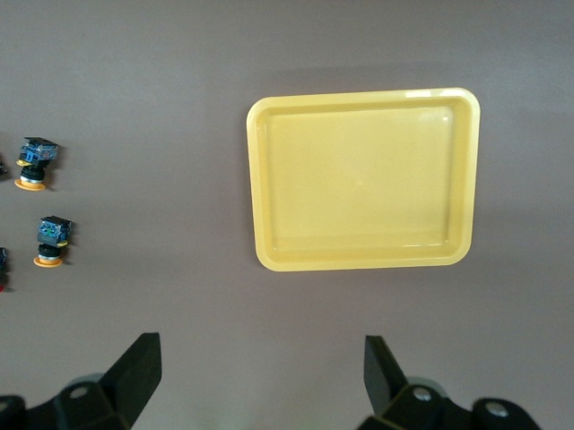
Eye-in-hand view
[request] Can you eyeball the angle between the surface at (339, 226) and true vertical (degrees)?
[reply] 90
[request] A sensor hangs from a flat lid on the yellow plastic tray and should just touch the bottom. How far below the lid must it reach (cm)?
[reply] 2.8
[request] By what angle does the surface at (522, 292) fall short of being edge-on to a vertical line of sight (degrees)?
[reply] 90
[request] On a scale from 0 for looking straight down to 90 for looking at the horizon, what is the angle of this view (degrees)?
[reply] 13
